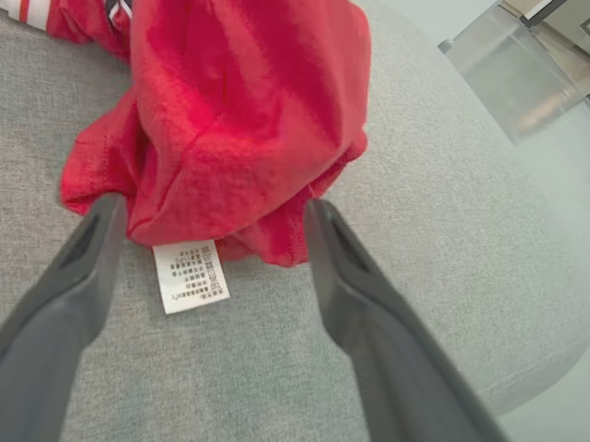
Operator: From the camera's viewpoint, is pixel column 531, row 15 closer in than pixel column 119, row 374?
Robot: no
Operator: From the camera's viewpoint, is pixel column 147, row 118 closer in than the white care label at column 192, row 274?
Robot: yes
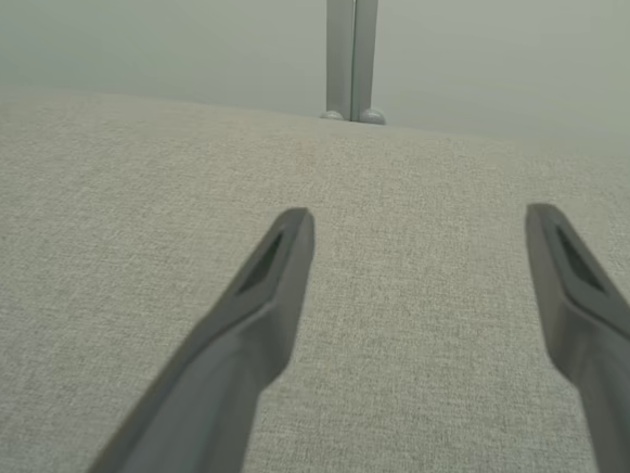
Operator: From the camera's viewpoint, is pixel column 526, row 330 closer in than pixel column 233, row 384?
Robot: no
Operator: From the camera's viewpoint, is pixel column 30, row 314 closer in than pixel column 49, row 457?
Robot: no
